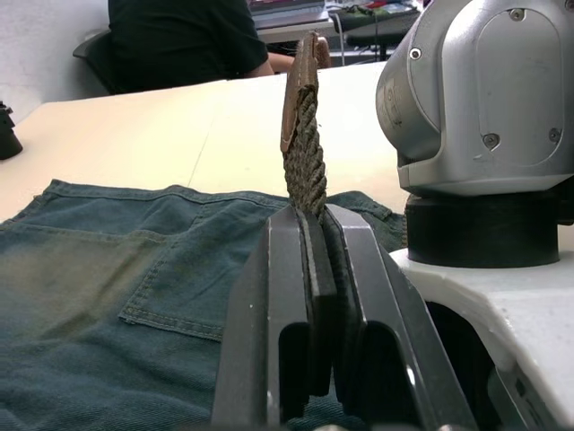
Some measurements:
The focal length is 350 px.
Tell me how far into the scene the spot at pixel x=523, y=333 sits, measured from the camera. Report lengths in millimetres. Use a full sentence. The estimated depth of the spot at pixel x=523, y=333 from the camera is 83 millimetres.
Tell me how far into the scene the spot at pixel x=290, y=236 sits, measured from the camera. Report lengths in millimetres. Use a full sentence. The estimated depth of the spot at pixel x=290, y=236 from the camera is 72 millimetres.
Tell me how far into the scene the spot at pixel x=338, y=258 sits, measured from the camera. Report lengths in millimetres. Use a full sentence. The estimated depth of the spot at pixel x=338, y=258 from the camera is 69 millimetres.
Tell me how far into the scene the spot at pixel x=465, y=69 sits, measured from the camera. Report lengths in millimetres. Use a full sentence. The estimated depth of the spot at pixel x=465, y=69 from the camera is 107 millimetres.
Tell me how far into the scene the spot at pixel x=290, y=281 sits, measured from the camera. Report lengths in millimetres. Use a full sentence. The estimated depth of the spot at pixel x=290, y=281 from the camera is 62 millimetres.
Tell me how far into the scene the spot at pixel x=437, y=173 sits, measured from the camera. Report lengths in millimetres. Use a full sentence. The estimated depth of the spot at pixel x=437, y=173 from the camera is 115 millimetres.
